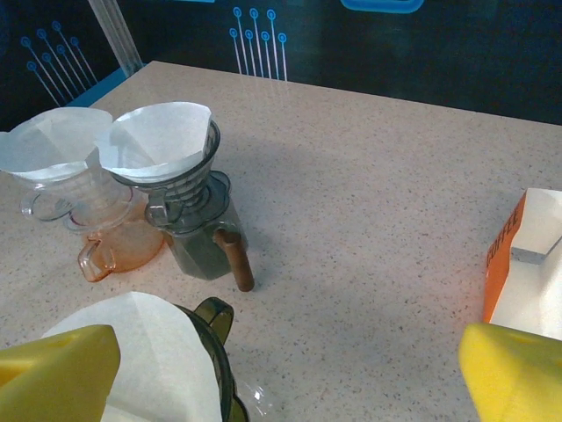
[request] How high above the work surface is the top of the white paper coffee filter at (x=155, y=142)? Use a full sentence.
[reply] The top of the white paper coffee filter at (x=155, y=142) is 18.8 centimetres above the work surface.
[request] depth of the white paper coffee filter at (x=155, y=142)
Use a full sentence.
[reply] Looking through the camera, the white paper coffee filter at (x=155, y=142) is about 32.9 centimetres away.
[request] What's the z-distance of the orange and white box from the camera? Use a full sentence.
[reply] The depth of the orange and white box is 36.5 centimetres.
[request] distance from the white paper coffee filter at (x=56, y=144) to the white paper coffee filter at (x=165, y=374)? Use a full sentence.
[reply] The distance of the white paper coffee filter at (x=56, y=144) from the white paper coffee filter at (x=165, y=374) is about 26.9 centimetres.
